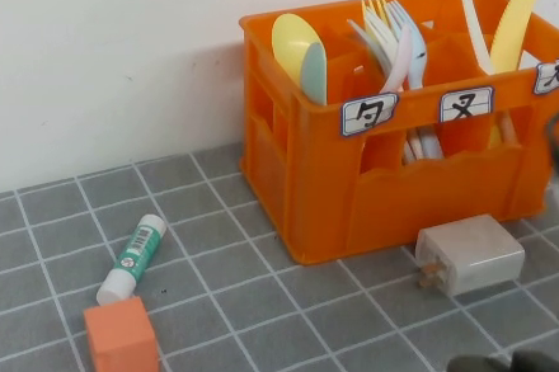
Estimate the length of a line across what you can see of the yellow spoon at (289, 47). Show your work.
Actual size ≈ 3.5 cm
Endpoints: (281, 65), (303, 19)
Size in the image = sqrt((303 - 281)^2 + (65 - 19)^2) = 51 px
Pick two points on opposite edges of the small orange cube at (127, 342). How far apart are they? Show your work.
Actual size ≈ 3.8 cm
Endpoints: (90, 352), (154, 335)
Size in the image = sqrt((154 - 90)^2 + (352 - 335)^2) = 66 px
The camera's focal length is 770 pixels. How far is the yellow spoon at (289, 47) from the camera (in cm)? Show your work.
Depth = focal length * actual size / size in the image = 770 * 3.5 / 51 = 52.8 cm
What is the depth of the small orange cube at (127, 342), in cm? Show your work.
Depth = focal length * actual size / size in the image = 770 * 3.8 / 66 = 44.3 cm
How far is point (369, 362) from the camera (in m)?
0.481
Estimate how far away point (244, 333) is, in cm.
50.3
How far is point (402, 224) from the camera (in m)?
0.549
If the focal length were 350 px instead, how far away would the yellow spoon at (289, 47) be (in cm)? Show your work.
Depth = focal length * actual size / size in the image = 350 * 3.5 / 51 = 24.0 cm
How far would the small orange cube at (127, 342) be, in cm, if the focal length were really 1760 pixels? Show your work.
Depth = focal length * actual size / size in the image = 1760 * 3.8 / 66 = 101.3 cm
